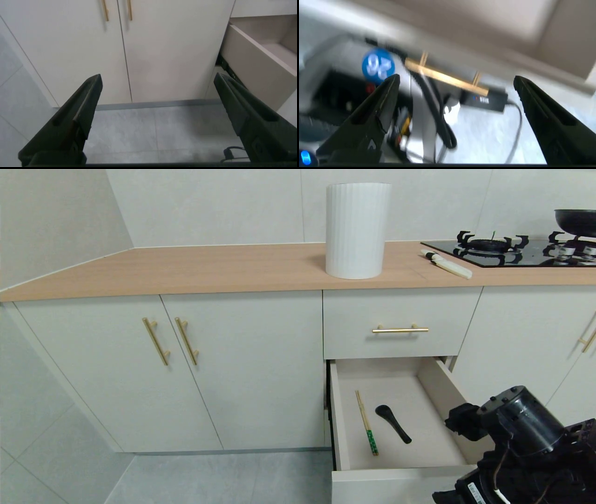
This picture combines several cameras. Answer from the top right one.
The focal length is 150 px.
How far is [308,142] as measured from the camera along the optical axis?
0.798 feet

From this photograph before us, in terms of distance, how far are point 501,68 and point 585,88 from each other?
4.43 inches

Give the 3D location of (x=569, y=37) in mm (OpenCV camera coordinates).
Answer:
(189, -69, 232)

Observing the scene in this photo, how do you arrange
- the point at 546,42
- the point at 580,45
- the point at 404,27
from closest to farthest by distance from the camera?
the point at 404,27
the point at 580,45
the point at 546,42

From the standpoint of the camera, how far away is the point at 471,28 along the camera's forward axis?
0.309 m

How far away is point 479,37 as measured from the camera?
312 millimetres

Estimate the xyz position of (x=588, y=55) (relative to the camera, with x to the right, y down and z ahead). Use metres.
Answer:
(0.180, -0.034, 0.190)

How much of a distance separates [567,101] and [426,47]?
18.2 cm

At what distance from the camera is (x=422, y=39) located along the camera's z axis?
0.530 ft

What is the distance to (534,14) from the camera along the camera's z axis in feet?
0.999

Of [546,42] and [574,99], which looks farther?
[546,42]

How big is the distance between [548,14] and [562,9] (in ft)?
0.102

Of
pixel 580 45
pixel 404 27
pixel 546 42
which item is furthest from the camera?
pixel 546 42

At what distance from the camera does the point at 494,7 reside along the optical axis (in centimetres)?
30.3

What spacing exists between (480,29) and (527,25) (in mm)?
98

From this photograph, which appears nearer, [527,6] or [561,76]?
[561,76]

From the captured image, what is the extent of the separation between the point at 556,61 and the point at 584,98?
77mm

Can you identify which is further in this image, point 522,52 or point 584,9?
point 522,52

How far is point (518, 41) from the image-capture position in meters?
0.312

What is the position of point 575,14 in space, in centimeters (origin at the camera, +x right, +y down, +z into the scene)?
(20.2, -10.8, 23.7)

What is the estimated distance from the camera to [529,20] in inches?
12.06

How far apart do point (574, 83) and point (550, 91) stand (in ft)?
0.112

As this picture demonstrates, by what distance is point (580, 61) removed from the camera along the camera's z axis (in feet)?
0.654
